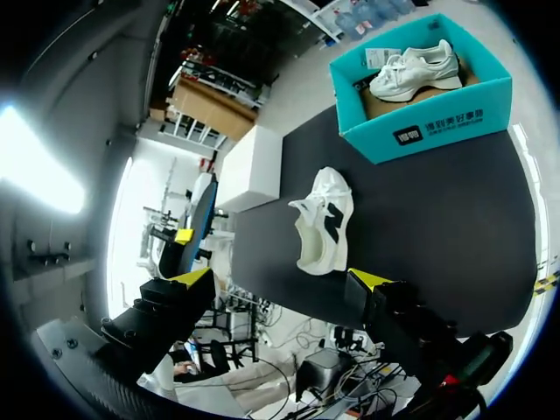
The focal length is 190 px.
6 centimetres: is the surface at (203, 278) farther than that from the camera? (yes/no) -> Yes.
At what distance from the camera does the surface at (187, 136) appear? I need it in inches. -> ~165.1 inches.
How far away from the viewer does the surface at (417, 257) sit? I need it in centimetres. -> ~29.4 centimetres.
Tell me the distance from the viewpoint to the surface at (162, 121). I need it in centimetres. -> ~398.0 centimetres.
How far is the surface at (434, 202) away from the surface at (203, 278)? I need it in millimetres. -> ~414 millimetres.
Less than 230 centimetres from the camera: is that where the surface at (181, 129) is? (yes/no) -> No.
